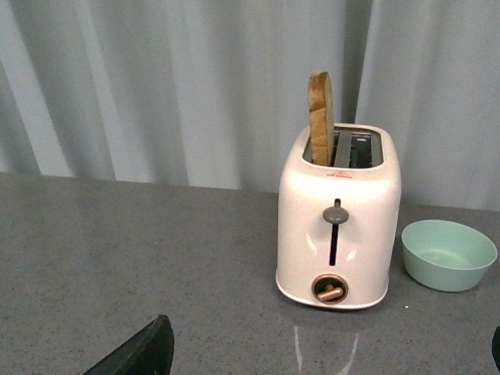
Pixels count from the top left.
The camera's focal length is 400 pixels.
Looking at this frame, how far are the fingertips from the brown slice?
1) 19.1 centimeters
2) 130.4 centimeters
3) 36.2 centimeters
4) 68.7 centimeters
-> 3)
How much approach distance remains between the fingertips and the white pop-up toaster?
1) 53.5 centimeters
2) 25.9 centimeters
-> 2)
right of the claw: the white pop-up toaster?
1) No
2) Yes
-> 2)
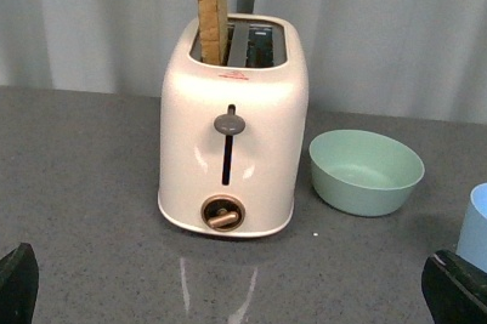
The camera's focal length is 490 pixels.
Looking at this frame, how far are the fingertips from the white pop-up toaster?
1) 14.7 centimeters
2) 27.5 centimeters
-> 2)
